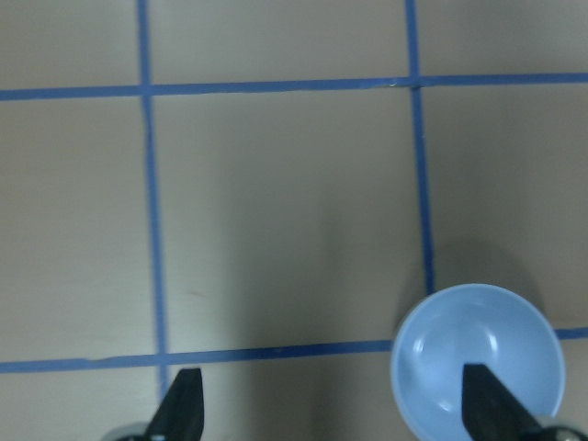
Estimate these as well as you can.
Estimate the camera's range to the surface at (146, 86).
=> Approx. 15.0 in
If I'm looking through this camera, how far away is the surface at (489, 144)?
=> Approx. 15.5 in
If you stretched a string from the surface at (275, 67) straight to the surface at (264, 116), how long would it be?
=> Approx. 1.8 in
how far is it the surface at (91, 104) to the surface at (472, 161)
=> Approx. 13.6 in
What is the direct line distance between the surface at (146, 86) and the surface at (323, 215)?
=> Approx. 7.7 in
